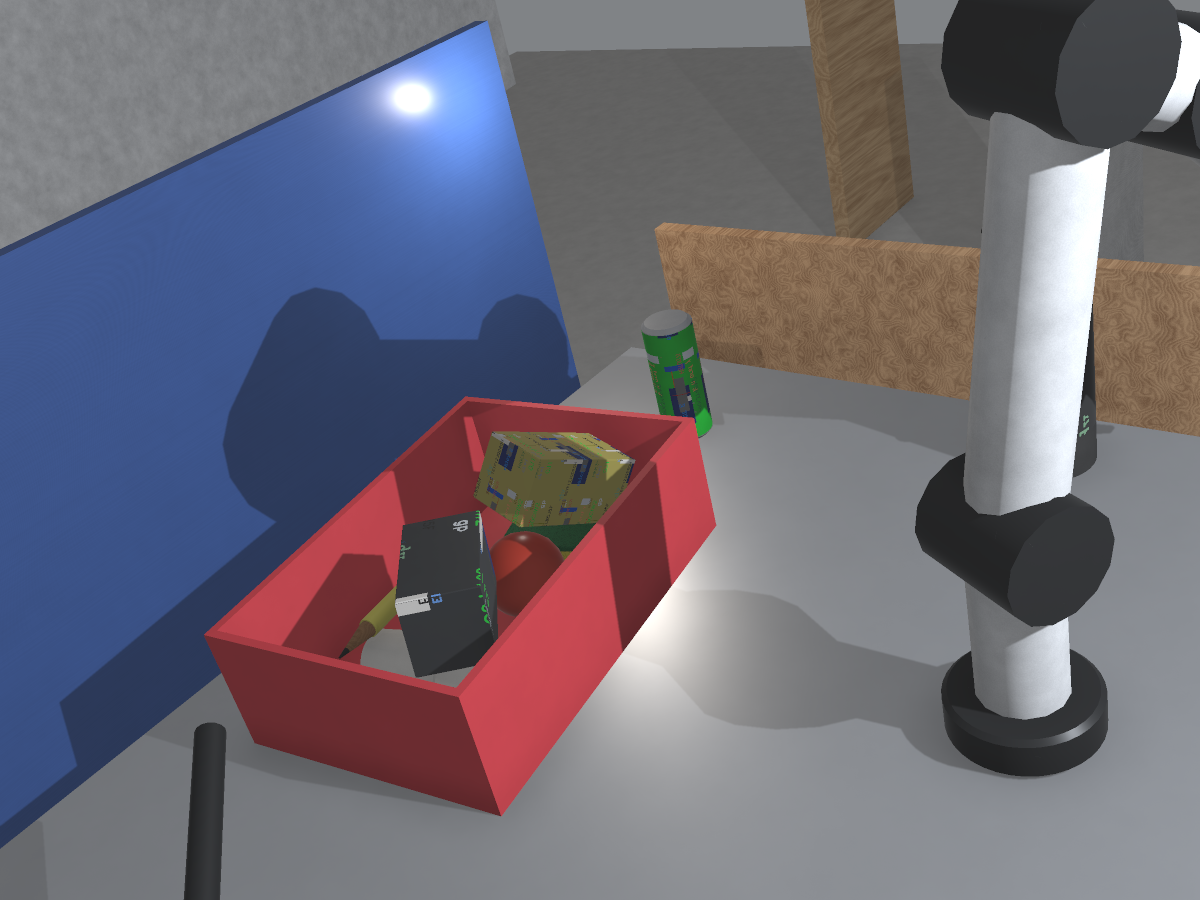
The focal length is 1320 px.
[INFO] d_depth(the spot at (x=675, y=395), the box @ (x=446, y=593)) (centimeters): 36
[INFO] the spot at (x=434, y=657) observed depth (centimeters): 102
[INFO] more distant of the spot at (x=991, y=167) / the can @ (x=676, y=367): can @ (x=676, y=367)
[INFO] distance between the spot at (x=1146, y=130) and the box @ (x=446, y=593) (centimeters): 58
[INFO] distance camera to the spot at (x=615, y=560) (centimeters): 110
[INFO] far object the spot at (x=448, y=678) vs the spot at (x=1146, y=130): spot at (x=448, y=678)
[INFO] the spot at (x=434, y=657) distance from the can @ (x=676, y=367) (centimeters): 45
